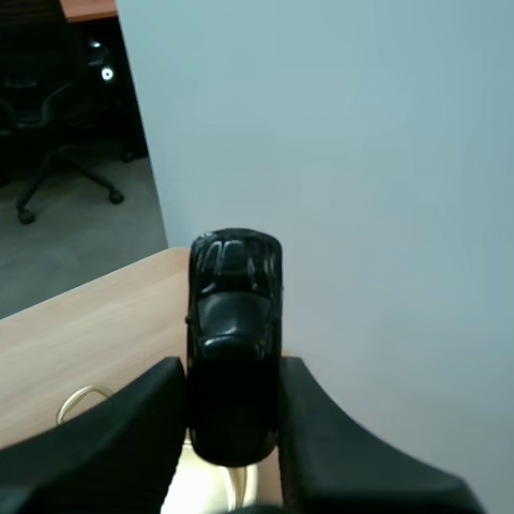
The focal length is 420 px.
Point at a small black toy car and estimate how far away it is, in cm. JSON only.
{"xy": [233, 344], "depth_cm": 10.6}
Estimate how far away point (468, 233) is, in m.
0.234
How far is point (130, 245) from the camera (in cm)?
183.1
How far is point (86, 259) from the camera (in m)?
1.763
